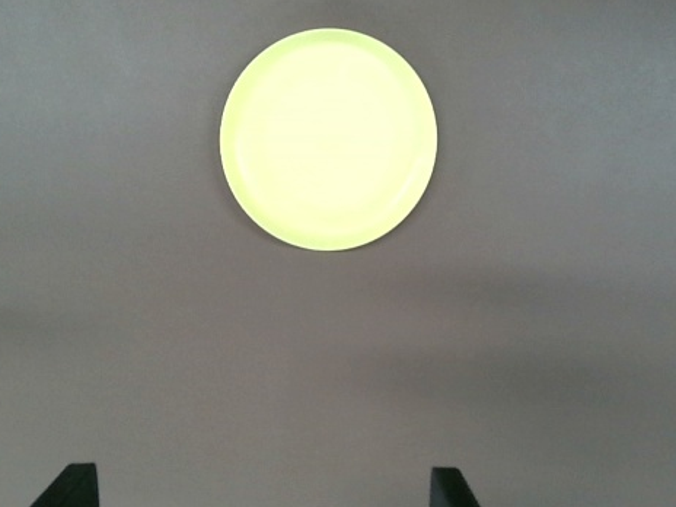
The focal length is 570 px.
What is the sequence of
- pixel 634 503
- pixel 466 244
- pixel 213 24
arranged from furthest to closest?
pixel 634 503, pixel 466 244, pixel 213 24

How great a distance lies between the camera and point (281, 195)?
0.504m

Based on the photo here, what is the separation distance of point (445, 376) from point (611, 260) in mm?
186

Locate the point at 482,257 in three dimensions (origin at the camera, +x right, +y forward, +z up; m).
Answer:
(0.132, 0.525, -0.004)

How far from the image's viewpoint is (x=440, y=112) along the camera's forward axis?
504 mm

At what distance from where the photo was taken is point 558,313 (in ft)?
1.754

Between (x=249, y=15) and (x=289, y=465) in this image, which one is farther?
(x=289, y=465)

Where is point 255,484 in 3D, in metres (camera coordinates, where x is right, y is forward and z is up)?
(-0.082, 0.547, -0.230)

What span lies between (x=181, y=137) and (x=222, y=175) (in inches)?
1.91

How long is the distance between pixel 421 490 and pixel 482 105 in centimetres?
36.9

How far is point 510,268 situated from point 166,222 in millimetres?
318

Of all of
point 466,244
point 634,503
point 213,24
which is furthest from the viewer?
point 634,503

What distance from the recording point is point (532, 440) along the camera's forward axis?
0.549 m

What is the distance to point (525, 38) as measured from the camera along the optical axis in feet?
1.632

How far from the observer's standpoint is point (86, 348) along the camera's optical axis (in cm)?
52.3

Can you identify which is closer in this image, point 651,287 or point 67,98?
point 67,98

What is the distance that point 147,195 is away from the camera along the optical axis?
50.4 cm

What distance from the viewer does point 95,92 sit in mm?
488

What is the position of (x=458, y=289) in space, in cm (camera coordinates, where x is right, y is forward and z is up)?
(11.1, 52.8, -3.3)

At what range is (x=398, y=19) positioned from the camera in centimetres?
49.0

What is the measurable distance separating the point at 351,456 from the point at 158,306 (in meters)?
0.237

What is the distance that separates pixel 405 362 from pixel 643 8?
1.212 ft

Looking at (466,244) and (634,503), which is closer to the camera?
(466,244)
